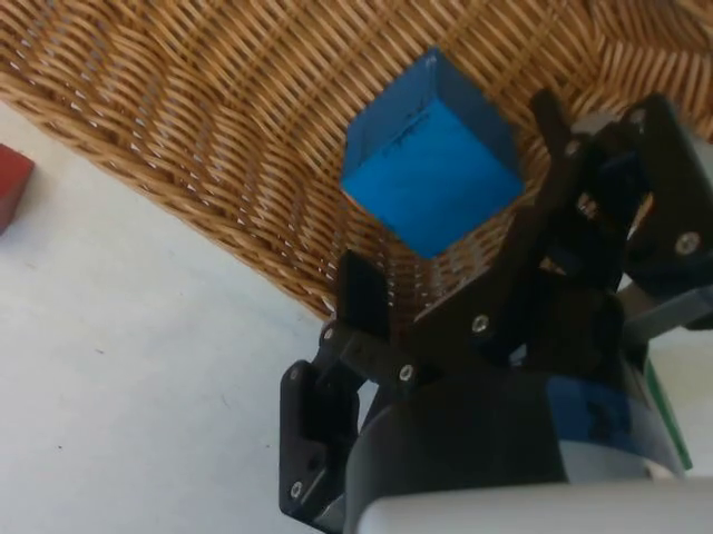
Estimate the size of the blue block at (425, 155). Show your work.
Physical size: about 6.9 cm
Edges: (374, 100), (487, 220)
Size in pixels = sqrt((487 - 374)^2 + (220 - 100)^2) = 165 px
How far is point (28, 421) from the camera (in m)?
0.470
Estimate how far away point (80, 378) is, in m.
0.437
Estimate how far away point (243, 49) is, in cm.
27.8
